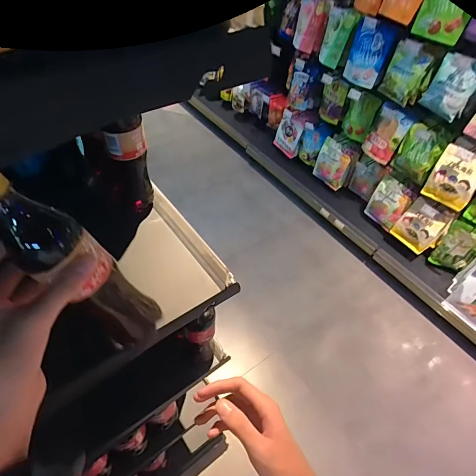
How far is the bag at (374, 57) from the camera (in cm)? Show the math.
Edges: (381, 19), (359, 87)
True span ≈ 33.7 cm
Span in pixels = sqrt((381 - 359)^2 + (87 - 19)^2) = 71 px
Focal length ≈ 350 px
Depth = focal length * true span / span in pixels = 350 * 33.7 / 71 = 166.1 cm
